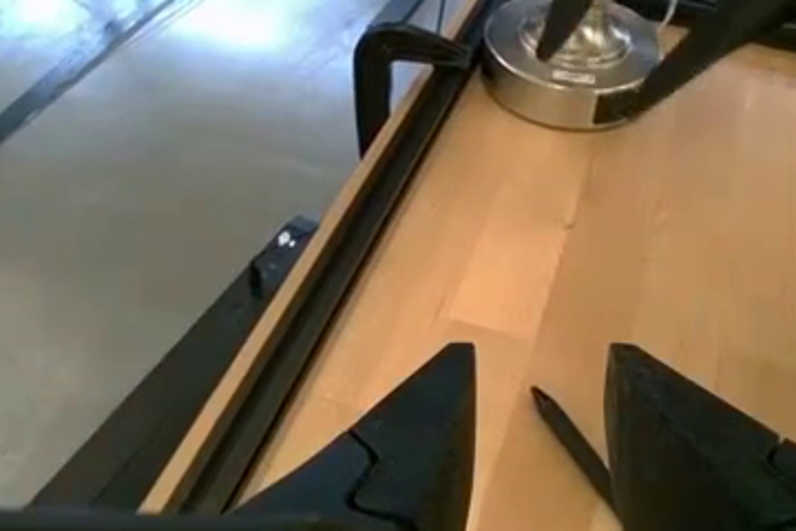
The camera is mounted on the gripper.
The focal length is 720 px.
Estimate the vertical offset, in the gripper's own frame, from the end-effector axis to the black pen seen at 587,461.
down 14.5 centimetres
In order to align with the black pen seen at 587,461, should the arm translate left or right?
right
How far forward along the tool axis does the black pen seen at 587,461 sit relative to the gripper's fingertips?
roughly 17.6 centimetres
